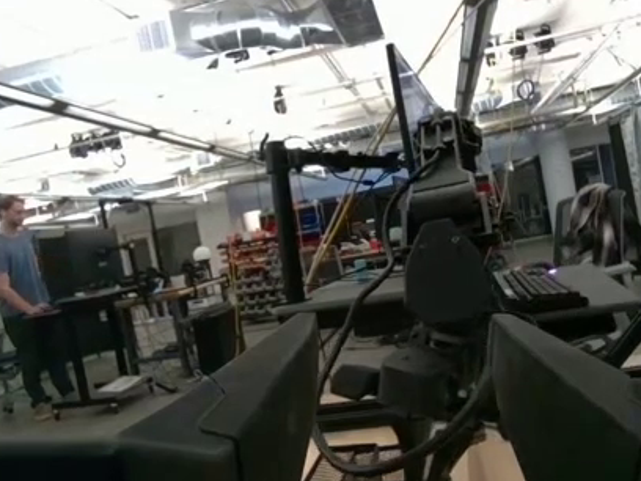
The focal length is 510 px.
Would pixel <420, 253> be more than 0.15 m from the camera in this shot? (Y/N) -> Y.
